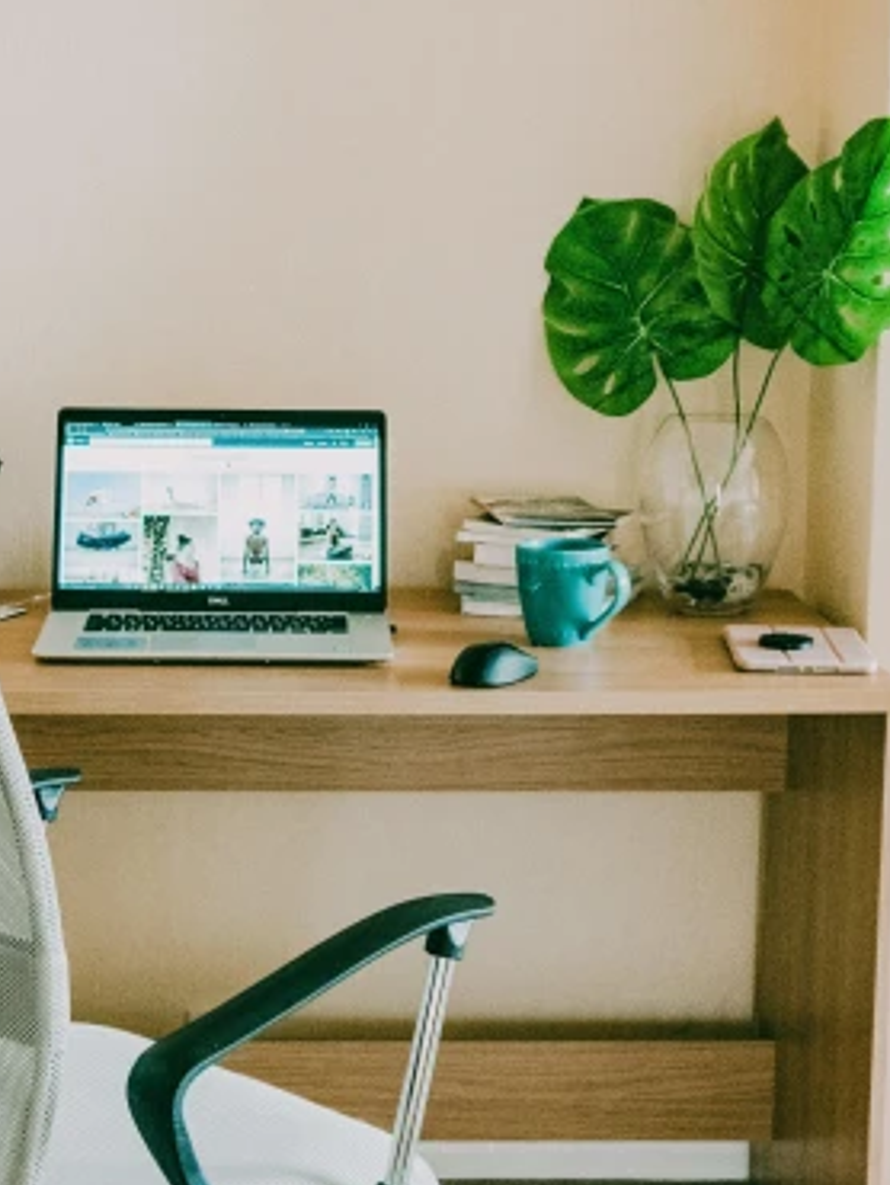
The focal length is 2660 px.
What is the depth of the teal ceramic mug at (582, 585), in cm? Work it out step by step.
Endpoints: (517, 590), (633, 590)
True size ≈ 13.0 cm
Size in pixels = 633 − 517 = 116 px
Depth = focal length × true size ÷ size in pixels = 2660 × 13.0 ÷ 116 = 298.1 cm
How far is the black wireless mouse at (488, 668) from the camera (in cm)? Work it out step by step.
Endpoints: (451, 667), (538, 664)
True size ≈ 9.3 cm
Size in pixels = √((538 − 451)² + (667 − 664)²) = 87 px
Depth = focal length × true size ÷ size in pixels = 2660 × 9.3 ÷ 87 = 284.3 cm
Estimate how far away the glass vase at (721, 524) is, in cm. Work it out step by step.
Endpoints: (713, 412), (712, 612)
True size ≈ 24.7 cm
Size in pixels = √((713 − 712)² + (612 − 412)²) = 200 px
Depth = focal length × true size ÷ size in pixels = 2660 × 24.7 ÷ 200 = 328.5 cm
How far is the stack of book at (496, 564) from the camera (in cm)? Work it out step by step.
Endpoints: (456, 531), (615, 531)
True size ≈ 19.4 cm
Size in pixels = 615 − 456 = 159 px
Depth = focal length × true size ÷ size in pixels = 2660 × 19.4 ÷ 159 = 324.6 cm
